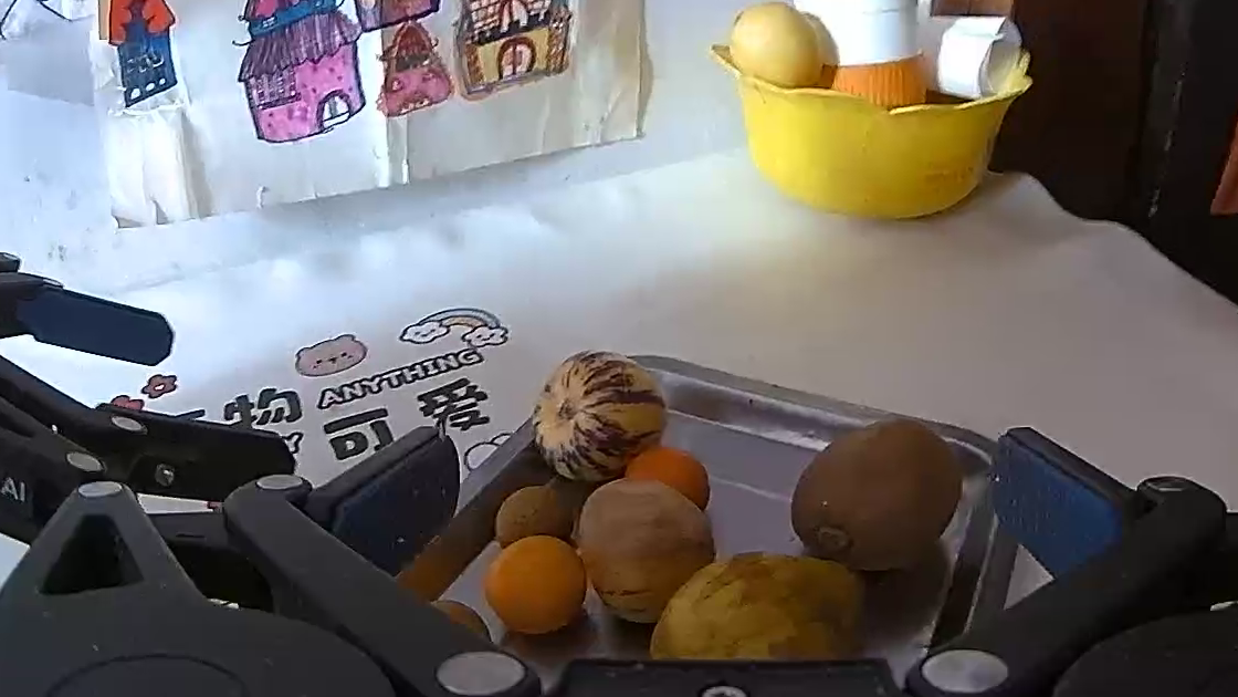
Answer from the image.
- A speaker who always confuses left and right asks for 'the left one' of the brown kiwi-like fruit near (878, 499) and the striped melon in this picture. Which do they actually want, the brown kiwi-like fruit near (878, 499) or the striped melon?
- the brown kiwi-like fruit
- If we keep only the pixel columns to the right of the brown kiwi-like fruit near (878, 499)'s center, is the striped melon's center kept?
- no
